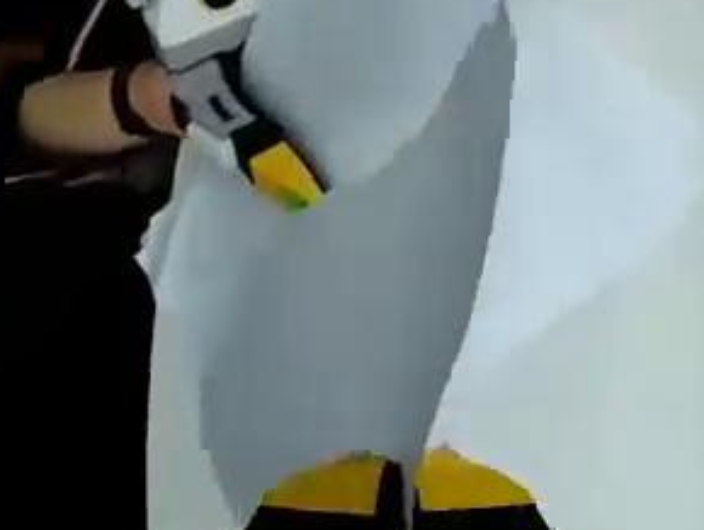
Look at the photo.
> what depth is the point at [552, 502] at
Around 24.2 cm
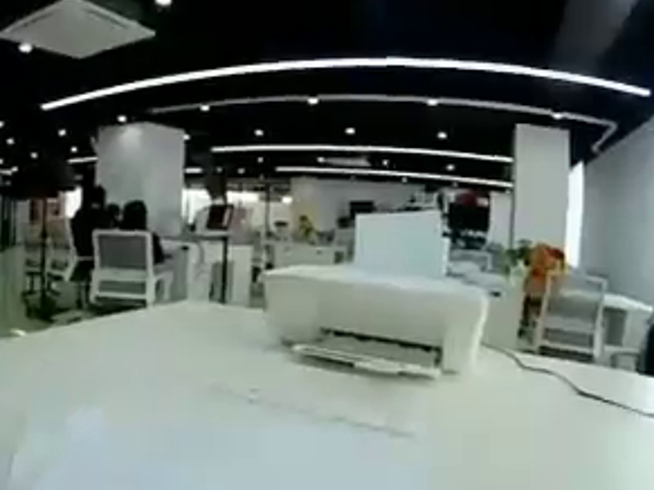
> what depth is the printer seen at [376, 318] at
Around 88.4 cm
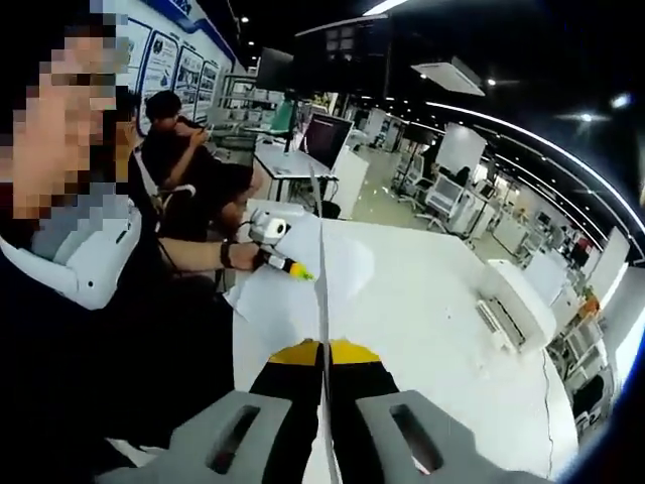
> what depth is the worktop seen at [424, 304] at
Around 56.6 cm
